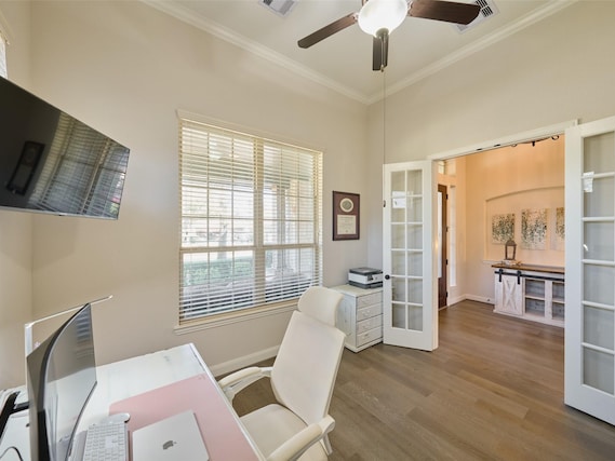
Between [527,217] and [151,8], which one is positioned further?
[527,217]

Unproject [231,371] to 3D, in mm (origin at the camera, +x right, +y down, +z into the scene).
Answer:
(-758, 1429, 2550)

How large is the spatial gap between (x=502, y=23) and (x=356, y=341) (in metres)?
3.60

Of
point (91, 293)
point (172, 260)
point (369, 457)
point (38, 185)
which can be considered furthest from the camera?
point (172, 260)

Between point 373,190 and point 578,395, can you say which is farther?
point 373,190

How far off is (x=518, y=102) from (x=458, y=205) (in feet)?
9.65

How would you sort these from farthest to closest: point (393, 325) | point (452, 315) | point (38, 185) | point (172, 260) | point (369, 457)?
point (452, 315) > point (393, 325) > point (172, 260) > point (369, 457) > point (38, 185)

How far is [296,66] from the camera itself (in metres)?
3.00

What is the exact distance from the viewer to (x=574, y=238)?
2.00 metres

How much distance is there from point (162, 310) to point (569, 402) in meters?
3.46

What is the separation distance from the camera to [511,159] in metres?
4.56

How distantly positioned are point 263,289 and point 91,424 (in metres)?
1.86

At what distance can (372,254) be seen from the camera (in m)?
3.75

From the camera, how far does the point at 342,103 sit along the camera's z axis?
11.6 feet

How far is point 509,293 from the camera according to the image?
418 centimetres

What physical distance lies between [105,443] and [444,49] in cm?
398

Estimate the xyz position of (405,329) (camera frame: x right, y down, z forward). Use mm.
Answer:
(1223, 1232, 3101)

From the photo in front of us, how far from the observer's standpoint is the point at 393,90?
3441 millimetres

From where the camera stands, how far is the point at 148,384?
1.30 m

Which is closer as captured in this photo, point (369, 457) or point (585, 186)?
point (369, 457)

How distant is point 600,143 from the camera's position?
6.38 ft

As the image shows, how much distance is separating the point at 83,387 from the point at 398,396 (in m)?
2.22

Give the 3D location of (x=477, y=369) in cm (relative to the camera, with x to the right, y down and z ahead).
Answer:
(176, 144, 258)
